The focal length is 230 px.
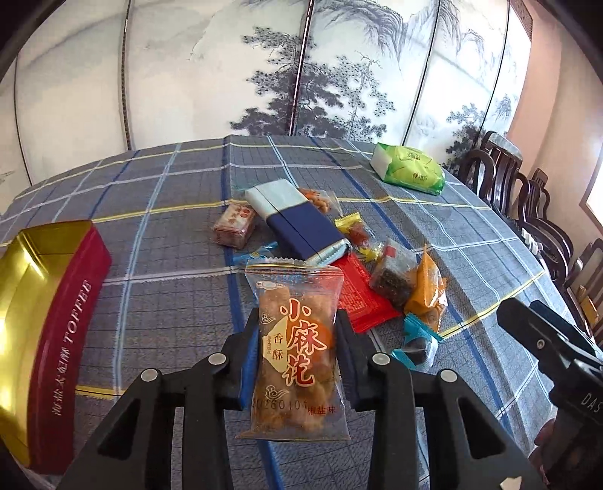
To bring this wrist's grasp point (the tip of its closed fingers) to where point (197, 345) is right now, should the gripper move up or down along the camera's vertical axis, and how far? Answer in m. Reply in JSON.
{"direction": "down", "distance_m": 0.031}

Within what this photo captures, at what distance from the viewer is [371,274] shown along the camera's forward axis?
0.719 ft

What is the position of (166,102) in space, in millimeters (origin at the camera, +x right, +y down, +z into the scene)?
(-364, -418, 451)

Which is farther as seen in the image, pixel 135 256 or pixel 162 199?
pixel 162 199

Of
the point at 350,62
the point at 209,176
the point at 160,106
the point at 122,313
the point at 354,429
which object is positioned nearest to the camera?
the point at 354,429

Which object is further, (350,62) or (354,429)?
(350,62)

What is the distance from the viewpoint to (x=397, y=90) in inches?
24.33

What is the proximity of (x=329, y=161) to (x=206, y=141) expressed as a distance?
0.27 m

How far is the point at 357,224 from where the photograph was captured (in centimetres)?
24.7

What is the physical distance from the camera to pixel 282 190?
9.64 inches

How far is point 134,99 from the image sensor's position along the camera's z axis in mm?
402

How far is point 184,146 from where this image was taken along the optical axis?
1.358 feet

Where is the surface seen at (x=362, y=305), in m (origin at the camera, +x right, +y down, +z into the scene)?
(0.051, 0.041, 0.183)

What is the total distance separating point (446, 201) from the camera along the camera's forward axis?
1.315 ft

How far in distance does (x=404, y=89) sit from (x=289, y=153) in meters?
0.60

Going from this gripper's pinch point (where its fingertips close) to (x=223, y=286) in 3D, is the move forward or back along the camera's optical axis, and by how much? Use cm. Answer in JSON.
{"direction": "forward", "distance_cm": 6.2}

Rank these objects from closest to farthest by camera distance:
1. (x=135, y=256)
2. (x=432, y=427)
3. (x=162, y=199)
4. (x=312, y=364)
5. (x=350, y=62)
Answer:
(x=432, y=427) < (x=312, y=364) < (x=135, y=256) < (x=162, y=199) < (x=350, y=62)

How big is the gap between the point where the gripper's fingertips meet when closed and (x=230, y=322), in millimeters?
69

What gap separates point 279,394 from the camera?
8.3 cm

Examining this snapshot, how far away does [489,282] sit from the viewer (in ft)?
0.81

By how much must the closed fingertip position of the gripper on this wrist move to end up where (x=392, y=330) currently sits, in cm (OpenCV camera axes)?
(8.0, 3.0, 5.3)

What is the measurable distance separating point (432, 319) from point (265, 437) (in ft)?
0.54

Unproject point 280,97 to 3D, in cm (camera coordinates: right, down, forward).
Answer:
(-5.4, -44.6, 54.3)

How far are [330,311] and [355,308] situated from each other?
7.8cm

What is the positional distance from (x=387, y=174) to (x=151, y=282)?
0.39 m

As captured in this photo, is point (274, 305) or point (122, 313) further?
point (122, 313)

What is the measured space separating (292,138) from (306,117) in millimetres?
181
